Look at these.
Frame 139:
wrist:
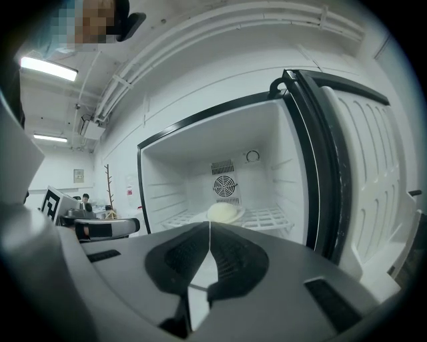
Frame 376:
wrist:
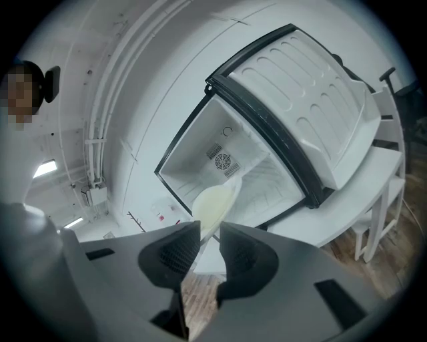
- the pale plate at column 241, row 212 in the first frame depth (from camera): 26.4 cm
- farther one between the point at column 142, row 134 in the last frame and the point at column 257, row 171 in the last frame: the point at column 142, row 134 in the last frame
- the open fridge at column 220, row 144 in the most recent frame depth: 49.6 cm
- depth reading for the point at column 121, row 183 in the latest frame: 182.6 cm
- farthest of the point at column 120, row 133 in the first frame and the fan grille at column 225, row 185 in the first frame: the point at column 120, row 133 in the first frame
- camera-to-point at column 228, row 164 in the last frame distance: 50.3 cm
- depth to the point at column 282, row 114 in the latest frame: 17.9 cm
